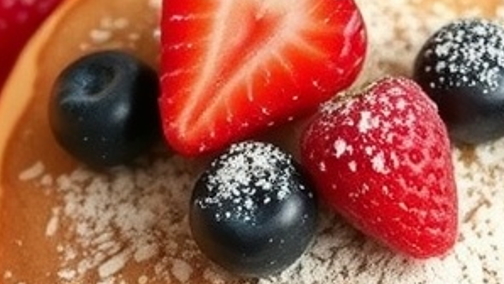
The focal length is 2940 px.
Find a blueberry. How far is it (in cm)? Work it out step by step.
Location: (254, 208)
Edges: (249, 139), (257, 274)
Size in the image = sqrt((257 - 249)^2 + (274 - 139)^2) = 135 px
Actual size: about 1.6 cm
Distance = focal length * actual size / size in the image = 2940 * 1.6 / 135 = 34.8 cm
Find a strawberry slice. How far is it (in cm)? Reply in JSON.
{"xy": [249, 43], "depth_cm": 35.0}
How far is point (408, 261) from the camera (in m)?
0.352
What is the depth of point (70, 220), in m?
0.364
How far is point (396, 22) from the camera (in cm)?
37.5
